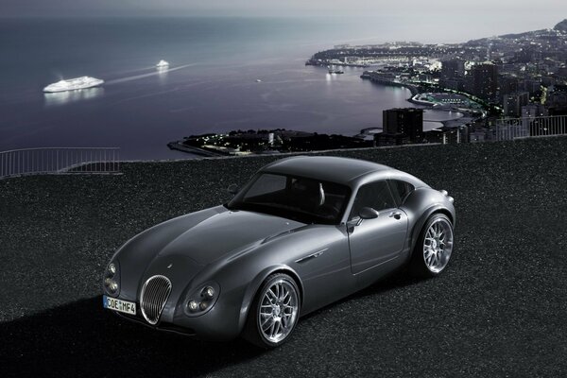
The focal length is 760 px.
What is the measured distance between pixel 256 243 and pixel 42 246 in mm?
5093

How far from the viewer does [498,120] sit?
71.7 feet

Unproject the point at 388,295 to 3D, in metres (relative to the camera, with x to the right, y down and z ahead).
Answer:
(1.07, 1.08, 7.71)

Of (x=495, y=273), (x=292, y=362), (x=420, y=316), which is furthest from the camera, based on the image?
(x=495, y=273)

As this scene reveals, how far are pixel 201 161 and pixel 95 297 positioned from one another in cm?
943

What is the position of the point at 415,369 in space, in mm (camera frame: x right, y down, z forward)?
(1015, 1393, 5859)

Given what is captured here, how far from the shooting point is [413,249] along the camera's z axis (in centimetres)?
782

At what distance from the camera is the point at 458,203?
1268 centimetres

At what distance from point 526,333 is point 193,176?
32.8ft

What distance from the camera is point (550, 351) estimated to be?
625cm

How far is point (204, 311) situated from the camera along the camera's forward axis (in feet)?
18.9

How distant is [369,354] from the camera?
6164 millimetres

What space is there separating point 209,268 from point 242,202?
1.58 metres

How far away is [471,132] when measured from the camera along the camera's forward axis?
2520 centimetres

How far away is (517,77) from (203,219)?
7252cm

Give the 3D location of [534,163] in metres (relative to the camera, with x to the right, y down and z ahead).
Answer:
(5.41, -0.54, 16.41)

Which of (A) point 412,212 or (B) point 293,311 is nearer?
(B) point 293,311

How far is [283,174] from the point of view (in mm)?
7402

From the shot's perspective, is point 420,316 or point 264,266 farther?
point 420,316

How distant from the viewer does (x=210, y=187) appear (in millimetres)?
14633

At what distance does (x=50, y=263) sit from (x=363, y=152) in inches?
407

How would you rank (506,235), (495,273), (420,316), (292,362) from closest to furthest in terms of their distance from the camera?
(292,362) → (420,316) → (495,273) → (506,235)

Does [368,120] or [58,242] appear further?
[368,120]
